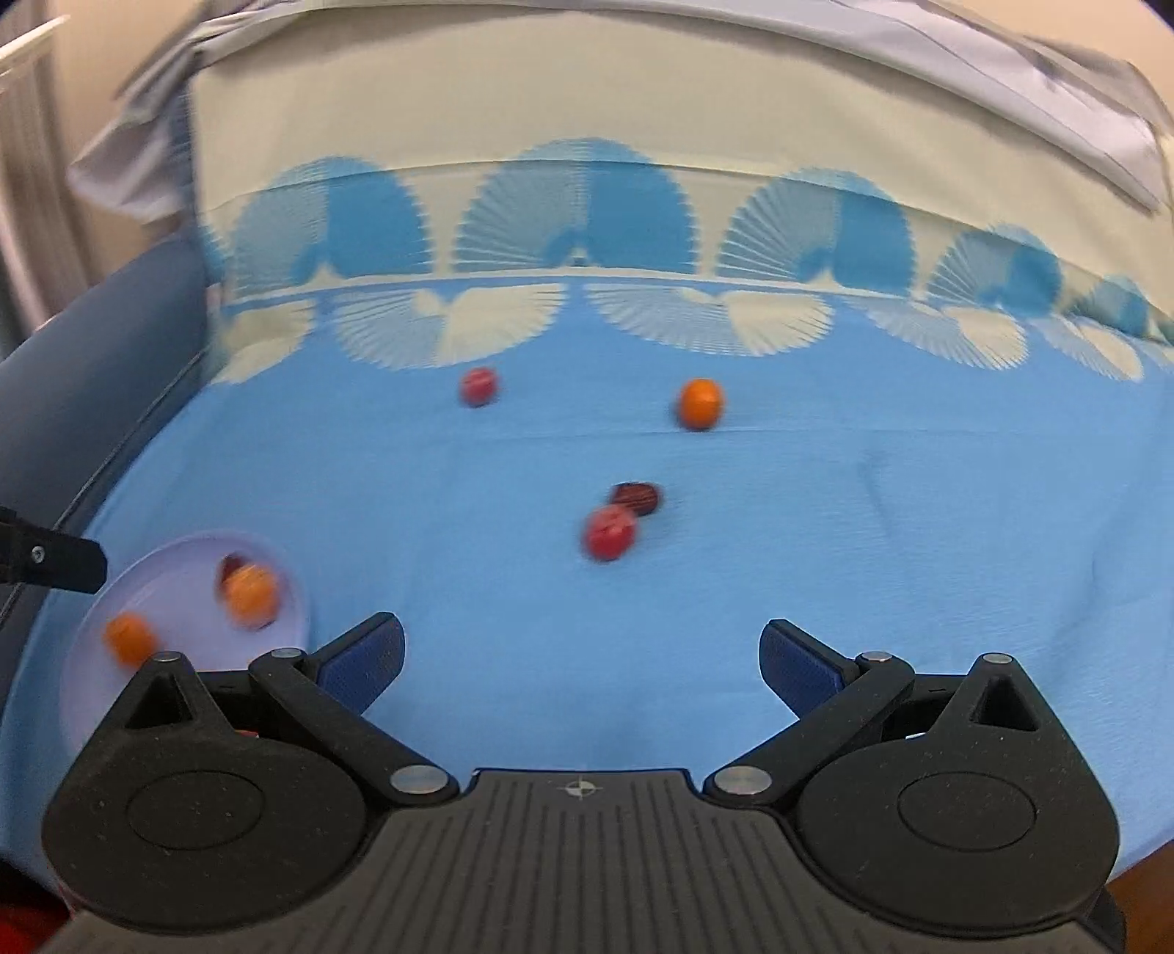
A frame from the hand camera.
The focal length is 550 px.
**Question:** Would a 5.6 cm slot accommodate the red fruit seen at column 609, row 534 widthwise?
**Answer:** Yes

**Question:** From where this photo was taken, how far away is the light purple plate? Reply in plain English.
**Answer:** 29.6 cm or so.

